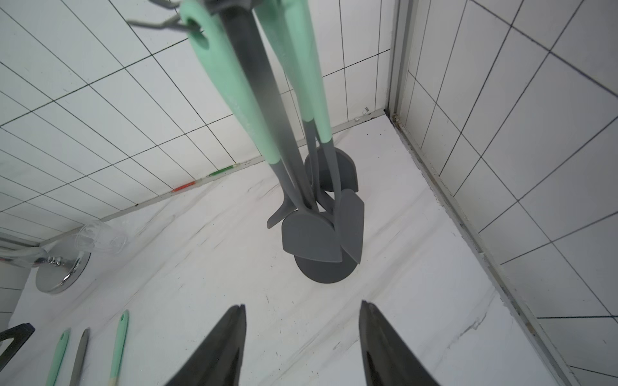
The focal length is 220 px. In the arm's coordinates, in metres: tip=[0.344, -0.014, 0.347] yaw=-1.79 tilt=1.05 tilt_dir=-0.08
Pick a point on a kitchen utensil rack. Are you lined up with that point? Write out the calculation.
Kitchen utensil rack: pixel (318, 273)
Spot straight below the gripper: (346, 335)
Error right in the image: about -0.045 m
Error up in the image: about 0.097 m
Image right, in the arm's axes = (cos(yaw), sin(yaw)) = (cos(-1.79), sin(-1.79)) = (-0.217, -0.976)
Image up, in the arm's axes = (-sin(yaw), cos(yaw)) = (0.976, -0.217)
Move = error right * image right + error up * image up = -0.045 * (-0.217, -0.976) + 0.097 * (0.976, -0.217) = (0.104, 0.023) m
Goal = tip + move = (0.344, -0.014) + (0.104, 0.023) = (0.448, 0.009) m
Distance to move = sqrt(0.104^2 + 0.023^2) = 0.107 m
Lined up (within 0.02 m)? 0.107 >= 0.02, so no
